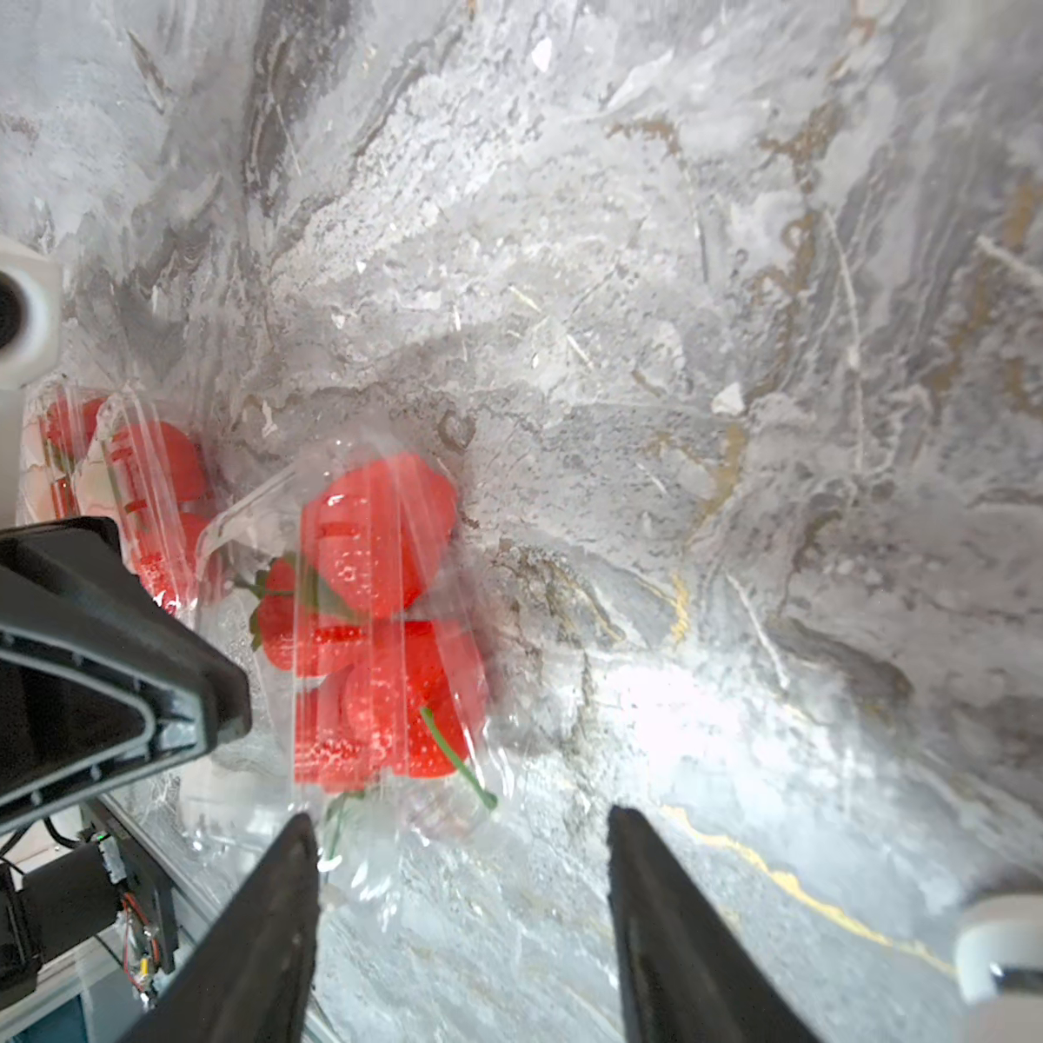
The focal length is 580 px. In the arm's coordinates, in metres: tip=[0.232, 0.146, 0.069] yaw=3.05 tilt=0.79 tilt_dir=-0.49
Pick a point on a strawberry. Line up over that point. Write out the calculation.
Strawberry: pixel (378, 523)
Where the gripper would land: (650, 705)
Error right in the image ≈ -0.066 m
Error up in the image ≈ 0.036 m
Image right, in the arm's axes = (cos(yaw), sin(yaw)) = (cos(3.05), sin(3.05)) = (-0.996, 0.091)
Image up, in the arm's axes = (-sin(yaw), cos(yaw)) = (-0.091, -0.996)
Move = error right × image right + error up × image up = -0.066 × (-0.996, 0.091) + 0.036 × (-0.091, -0.996) = (0.062, -0.042) m
New position = tip + move = (0.232, 0.146) + (0.062, -0.042) = (0.294, 0.104) m
Length of the move = √(0.062² + (-0.042)²) = 0.075 m
Lined up before moving (within 0.02 m)? 0.075 ≥ 0.02, so no
